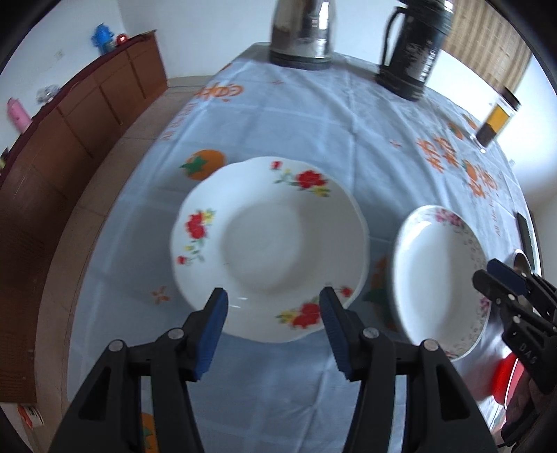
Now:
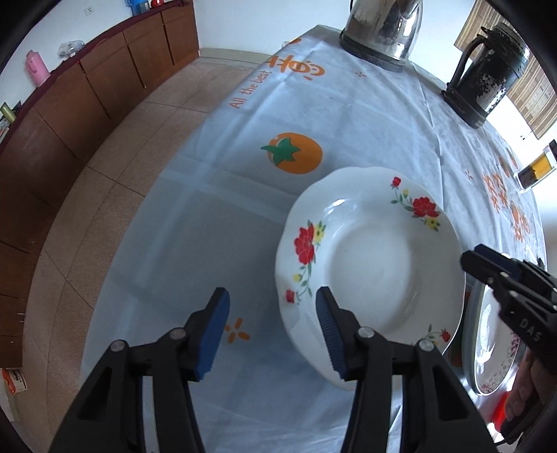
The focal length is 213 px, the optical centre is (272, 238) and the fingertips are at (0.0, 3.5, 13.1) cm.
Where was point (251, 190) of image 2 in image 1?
[171, 198]
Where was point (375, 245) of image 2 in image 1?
[264, 220]
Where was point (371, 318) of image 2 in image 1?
[262, 281]
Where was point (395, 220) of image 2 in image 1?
[283, 196]
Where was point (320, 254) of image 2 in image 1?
[213, 232]
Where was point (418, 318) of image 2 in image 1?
[317, 277]
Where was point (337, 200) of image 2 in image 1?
[223, 190]
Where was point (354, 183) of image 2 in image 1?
[235, 174]
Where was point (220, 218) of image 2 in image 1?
[151, 220]
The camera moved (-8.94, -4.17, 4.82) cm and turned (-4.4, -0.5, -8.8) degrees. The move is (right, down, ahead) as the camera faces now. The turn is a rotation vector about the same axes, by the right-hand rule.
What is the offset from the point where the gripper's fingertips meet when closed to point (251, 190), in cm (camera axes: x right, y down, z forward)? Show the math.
Same point in image 1: (171, 198)
Lens distortion: too large to triangulate
Depth by eye ≈ 17.6 cm
Right of the camera = (x − centre x) × depth / focal length = (251 − 272) × 17.6 / 213 = -1.7 cm
Down from the camera = (y − centre y) × depth / focal length = (190 − 238) × 17.6 / 213 = -4.0 cm
From the fingertips = (right, down, depth) − fingertips = (-1.7, -4.0, 17.6) − (0.0, 3.5, 13.1) = (-1.7, -7.5, 4.5) cm
Is that point where the fingertips would close? no
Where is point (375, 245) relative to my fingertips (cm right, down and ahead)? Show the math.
Same point in image 1: (264, 220)
Lens distortion: too large to triangulate
Depth by eye ≈ 16.4 cm
Right of the camera ≈ 8.6 cm
Down from the camera ≈ 0.6 cm
From the fingertips = (right, down, depth) − fingertips = (8.6, 0.6, 16.4) − (0.0, 3.5, 13.1) = (8.6, -2.9, 3.3) cm
Is that point where the fingertips would close? no
